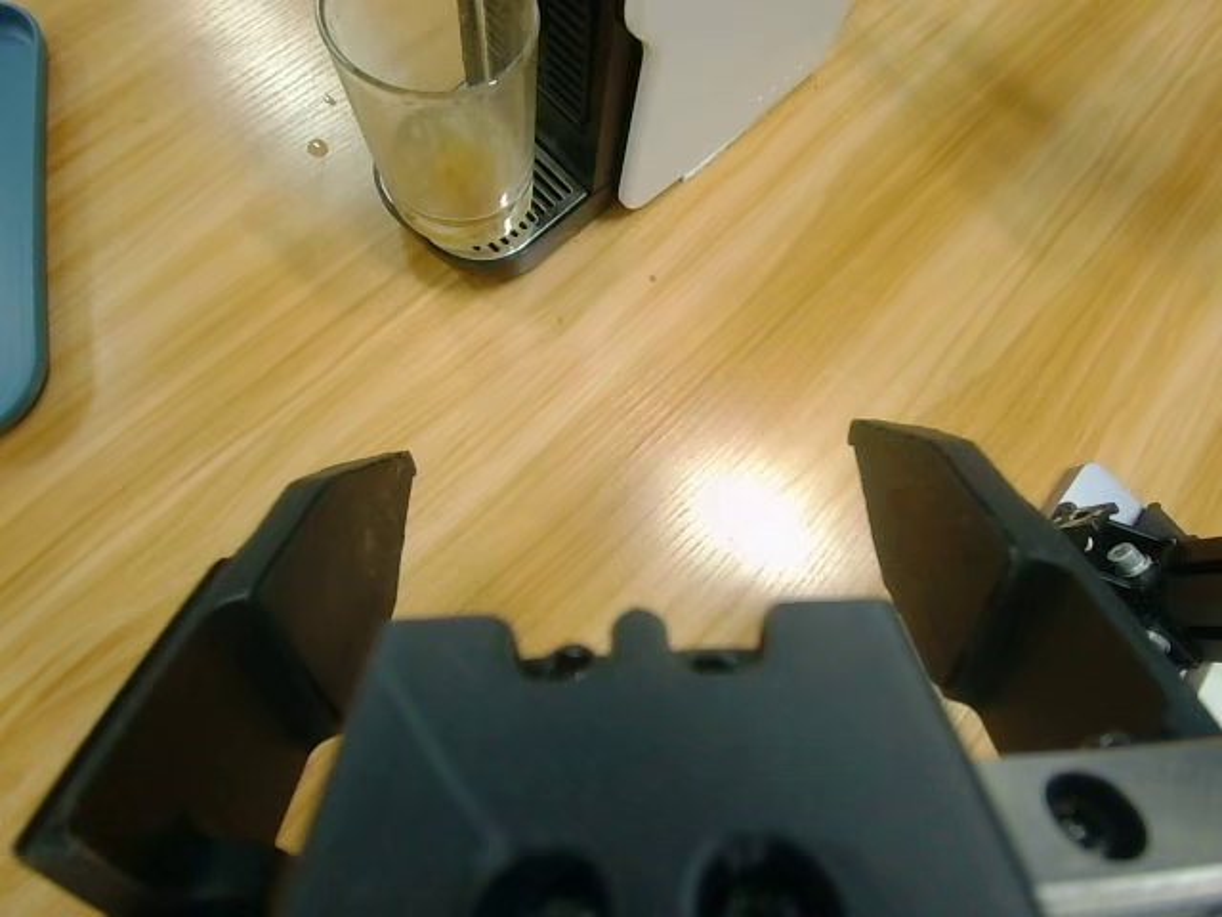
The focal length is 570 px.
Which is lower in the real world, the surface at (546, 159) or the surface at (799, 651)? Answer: The surface at (546, 159)
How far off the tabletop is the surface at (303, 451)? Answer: 0.0 centimetres
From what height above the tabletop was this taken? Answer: 26.6 centimetres
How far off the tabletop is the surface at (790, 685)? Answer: 21.5 centimetres
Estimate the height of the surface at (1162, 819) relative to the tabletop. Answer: 22.4 centimetres
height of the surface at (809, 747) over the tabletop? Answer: 21.9 centimetres
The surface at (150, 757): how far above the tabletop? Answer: 19.4 centimetres
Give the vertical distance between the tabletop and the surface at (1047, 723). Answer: 19.8 centimetres
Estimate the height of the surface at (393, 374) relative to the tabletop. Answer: 0.0 centimetres
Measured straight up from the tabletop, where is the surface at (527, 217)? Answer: 2.4 centimetres
